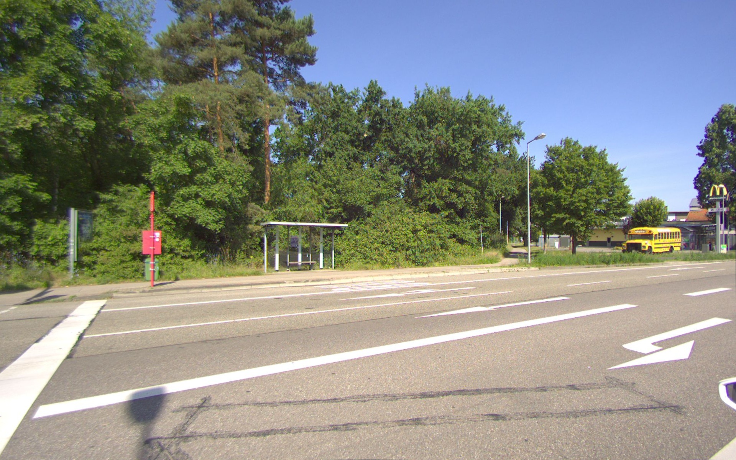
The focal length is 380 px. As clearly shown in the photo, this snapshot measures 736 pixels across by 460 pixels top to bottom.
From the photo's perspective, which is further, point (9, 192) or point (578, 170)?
point (578, 170)

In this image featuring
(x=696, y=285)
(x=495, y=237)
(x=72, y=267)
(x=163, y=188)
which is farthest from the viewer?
(x=495, y=237)

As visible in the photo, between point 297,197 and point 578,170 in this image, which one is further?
point 578,170

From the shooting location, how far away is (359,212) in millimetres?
24296

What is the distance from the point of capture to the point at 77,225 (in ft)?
48.3

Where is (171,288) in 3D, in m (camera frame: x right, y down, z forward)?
(-6.27, 1.68, 11.86)

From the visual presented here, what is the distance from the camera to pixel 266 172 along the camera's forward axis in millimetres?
24952

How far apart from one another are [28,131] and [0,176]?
221cm

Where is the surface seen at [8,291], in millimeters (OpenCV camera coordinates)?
(-11146, 1754, 11617)

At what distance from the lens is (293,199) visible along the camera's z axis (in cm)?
2891

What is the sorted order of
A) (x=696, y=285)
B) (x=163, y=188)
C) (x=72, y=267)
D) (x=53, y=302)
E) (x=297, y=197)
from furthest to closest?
(x=297, y=197) → (x=163, y=188) → (x=72, y=267) → (x=696, y=285) → (x=53, y=302)

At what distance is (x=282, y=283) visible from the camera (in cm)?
1373

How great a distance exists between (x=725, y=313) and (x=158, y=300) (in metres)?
12.3

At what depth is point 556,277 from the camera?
46.0ft

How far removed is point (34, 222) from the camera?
50.9 feet

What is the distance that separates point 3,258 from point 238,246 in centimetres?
970

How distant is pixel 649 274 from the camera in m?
14.9

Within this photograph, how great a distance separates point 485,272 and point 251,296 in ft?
36.0

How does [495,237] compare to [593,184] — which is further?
[495,237]

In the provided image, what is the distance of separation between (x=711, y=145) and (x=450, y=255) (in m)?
62.1

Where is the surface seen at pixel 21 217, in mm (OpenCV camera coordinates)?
(-14239, -585, 15397)

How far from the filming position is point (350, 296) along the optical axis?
9.51 m

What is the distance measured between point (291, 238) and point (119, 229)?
7742 mm
